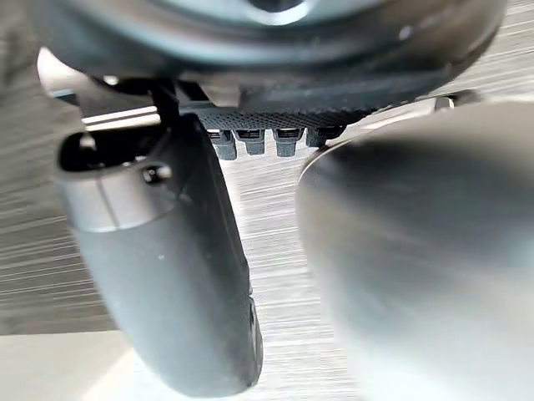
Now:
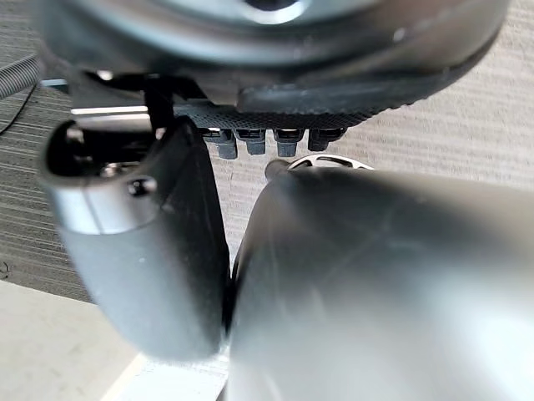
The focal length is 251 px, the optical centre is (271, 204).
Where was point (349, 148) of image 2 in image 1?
hidden
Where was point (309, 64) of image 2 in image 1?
on the gripper
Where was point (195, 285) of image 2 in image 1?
on the gripper
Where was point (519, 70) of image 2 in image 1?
out of view
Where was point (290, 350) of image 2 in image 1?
out of view
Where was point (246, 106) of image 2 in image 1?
on the gripper
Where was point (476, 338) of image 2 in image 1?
out of view
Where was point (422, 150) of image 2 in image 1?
hidden
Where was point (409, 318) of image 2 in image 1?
out of view
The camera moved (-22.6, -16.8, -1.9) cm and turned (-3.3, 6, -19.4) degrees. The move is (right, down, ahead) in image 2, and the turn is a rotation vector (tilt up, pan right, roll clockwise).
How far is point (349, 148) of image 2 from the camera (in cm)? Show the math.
Match in image 1: hidden, so can't triangulate
Depth by eye ≈ 57.3 cm
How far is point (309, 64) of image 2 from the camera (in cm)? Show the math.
Match in image 1: it moves with the camera, so can't triangulate
Depth by eye ≈ 4.6 cm
